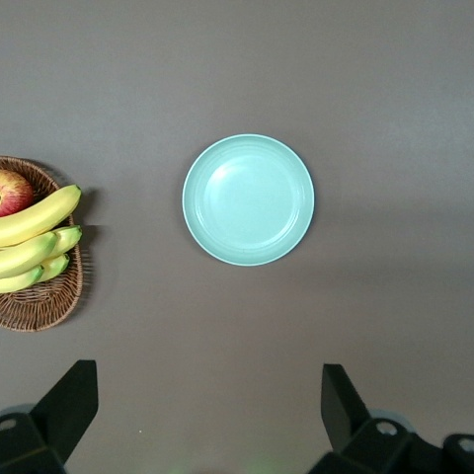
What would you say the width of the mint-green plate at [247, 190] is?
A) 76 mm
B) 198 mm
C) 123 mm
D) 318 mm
B)
